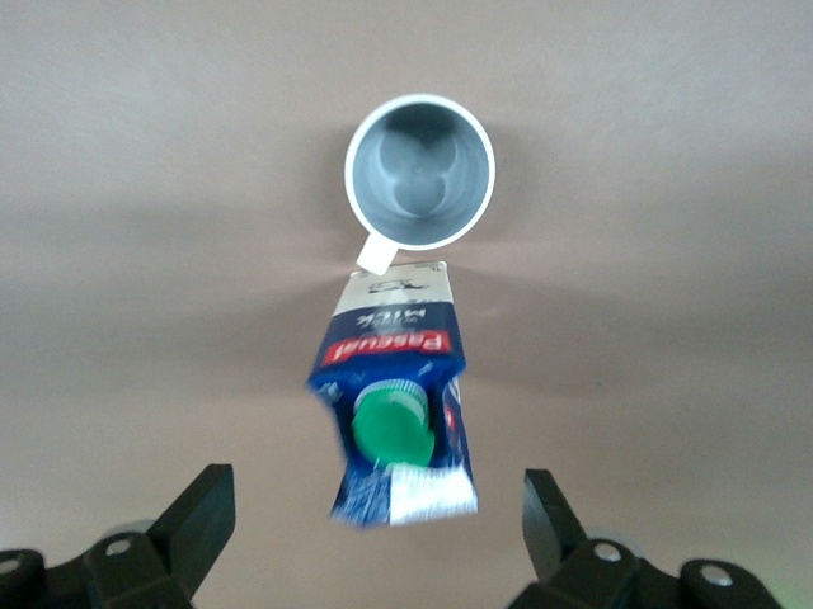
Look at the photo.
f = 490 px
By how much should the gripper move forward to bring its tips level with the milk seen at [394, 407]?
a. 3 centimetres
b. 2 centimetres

a. 3 centimetres

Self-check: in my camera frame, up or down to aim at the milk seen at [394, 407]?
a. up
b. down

a. up

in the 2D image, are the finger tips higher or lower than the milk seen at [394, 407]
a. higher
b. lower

b. lower

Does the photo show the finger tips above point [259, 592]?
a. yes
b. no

a. yes

